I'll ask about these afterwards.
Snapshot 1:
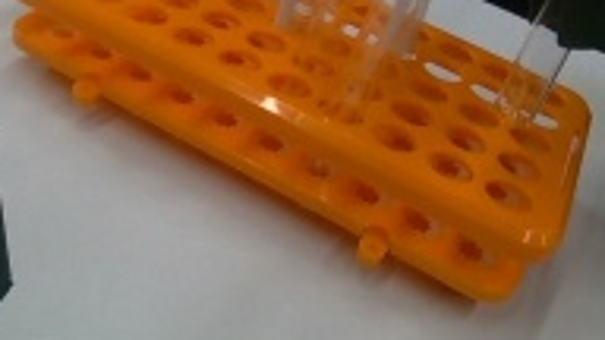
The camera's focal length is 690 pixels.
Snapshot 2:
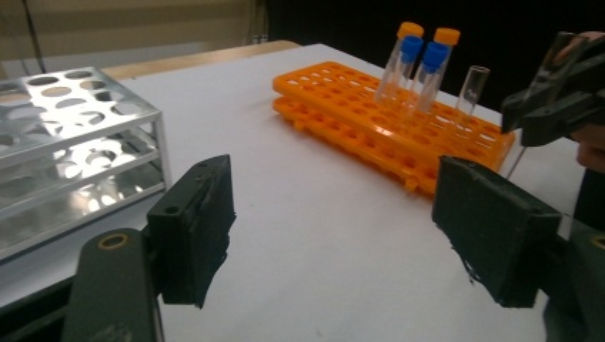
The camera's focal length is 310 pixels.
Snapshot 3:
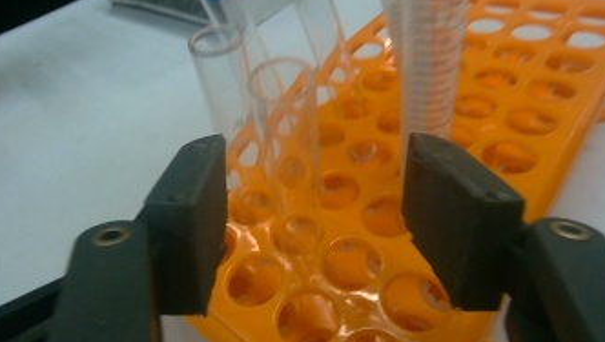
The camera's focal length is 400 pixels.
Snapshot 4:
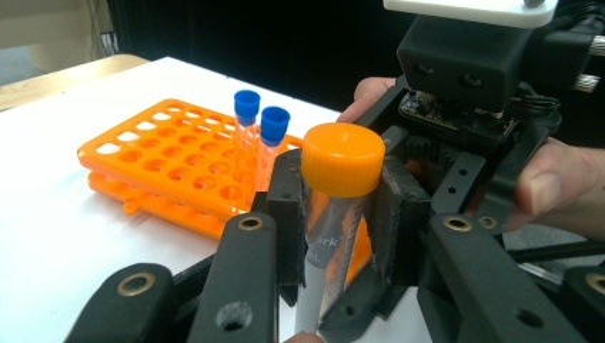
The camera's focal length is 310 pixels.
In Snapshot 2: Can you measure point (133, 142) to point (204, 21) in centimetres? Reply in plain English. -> About 167.8 cm.
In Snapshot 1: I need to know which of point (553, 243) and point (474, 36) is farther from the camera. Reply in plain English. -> Point (474, 36) is farther.
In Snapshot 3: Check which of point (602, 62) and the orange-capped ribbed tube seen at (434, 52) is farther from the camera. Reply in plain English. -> point (602, 62)
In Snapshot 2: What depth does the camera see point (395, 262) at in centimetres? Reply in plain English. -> 23.1 cm from the camera.
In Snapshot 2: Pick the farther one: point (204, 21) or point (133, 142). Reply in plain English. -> Point (204, 21), I'd say.
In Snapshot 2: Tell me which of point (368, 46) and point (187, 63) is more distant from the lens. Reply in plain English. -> Point (368, 46) is further.
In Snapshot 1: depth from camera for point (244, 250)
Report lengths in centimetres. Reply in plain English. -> Maybe 26.1 cm.
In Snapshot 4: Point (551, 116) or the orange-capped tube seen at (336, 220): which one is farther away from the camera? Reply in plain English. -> Probably point (551, 116).
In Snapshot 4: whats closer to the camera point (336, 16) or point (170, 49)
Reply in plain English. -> Point (336, 16) is closer.
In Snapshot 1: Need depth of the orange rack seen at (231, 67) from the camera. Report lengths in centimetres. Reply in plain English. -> Approximately 26.8 cm.
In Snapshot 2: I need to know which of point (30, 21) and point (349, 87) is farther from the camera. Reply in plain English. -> Point (30, 21), it's more distant.
